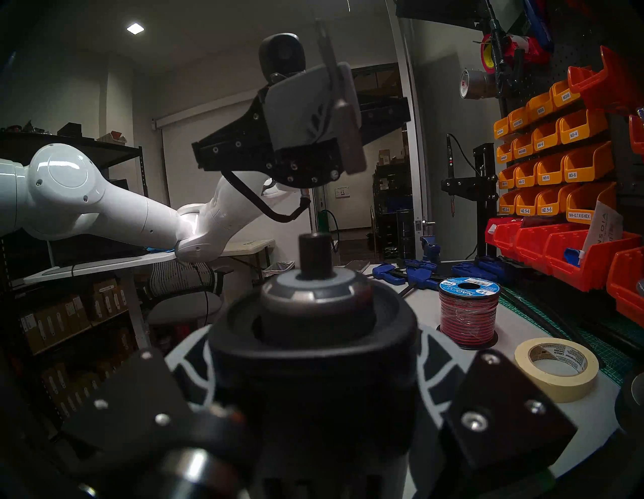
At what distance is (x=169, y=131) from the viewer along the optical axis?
2676 millimetres

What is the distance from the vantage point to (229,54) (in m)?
2.359

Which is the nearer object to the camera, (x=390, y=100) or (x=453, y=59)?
(x=390, y=100)

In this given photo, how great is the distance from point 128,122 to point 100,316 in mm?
1986

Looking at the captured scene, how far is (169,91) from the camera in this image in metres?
2.565

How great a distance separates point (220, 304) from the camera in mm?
1764

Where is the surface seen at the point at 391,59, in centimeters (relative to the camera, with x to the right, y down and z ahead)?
(69.2, -177.0, 207.8)

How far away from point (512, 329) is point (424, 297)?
0.679 ft

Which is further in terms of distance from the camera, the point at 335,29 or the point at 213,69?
the point at 213,69

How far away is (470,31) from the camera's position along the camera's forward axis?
3.059 ft

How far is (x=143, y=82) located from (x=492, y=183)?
361.3 centimetres

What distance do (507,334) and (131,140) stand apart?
315.3 centimetres

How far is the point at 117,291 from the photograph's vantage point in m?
1.517

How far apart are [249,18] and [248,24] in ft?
0.220

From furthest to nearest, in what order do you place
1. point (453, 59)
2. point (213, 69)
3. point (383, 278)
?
point (213, 69), point (453, 59), point (383, 278)

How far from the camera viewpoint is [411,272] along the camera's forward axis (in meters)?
0.676

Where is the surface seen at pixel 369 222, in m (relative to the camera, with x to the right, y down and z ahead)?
(0.940, -0.455, 4.446)

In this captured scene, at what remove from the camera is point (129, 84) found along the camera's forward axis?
2.139 m

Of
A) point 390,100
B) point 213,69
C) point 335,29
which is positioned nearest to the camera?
point 390,100

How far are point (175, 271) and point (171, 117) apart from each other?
199.8 cm

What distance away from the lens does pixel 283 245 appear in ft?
8.617

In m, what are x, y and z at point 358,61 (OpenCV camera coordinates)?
(0.393, -1.772, 2.137)

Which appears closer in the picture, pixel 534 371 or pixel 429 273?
pixel 534 371
